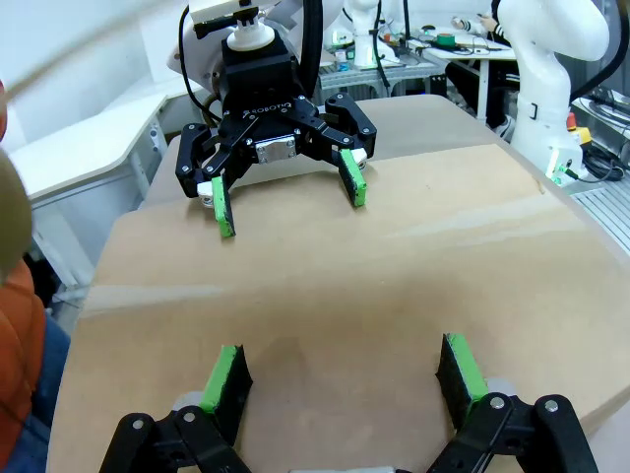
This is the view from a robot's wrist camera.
Which object has the greater depth, the spot at pixel (48, 130) or the spot at pixel (399, 54)? spot at pixel (399, 54)
20cm — is the spot at pixel (342, 411) closer than that to the camera? yes
need distance the spot at pixel (504, 260) to the spot at pixel (48, 130)
Give it in cm. No need to be exact. 190
Between the spot at pixel (504, 260) and the spot at pixel (125, 75), which is nearer the lens? spot at pixel (504, 260)
How far does the spot at pixel (18, 143) lie from the point of view of this shot, in cm? No need to be exact. 114
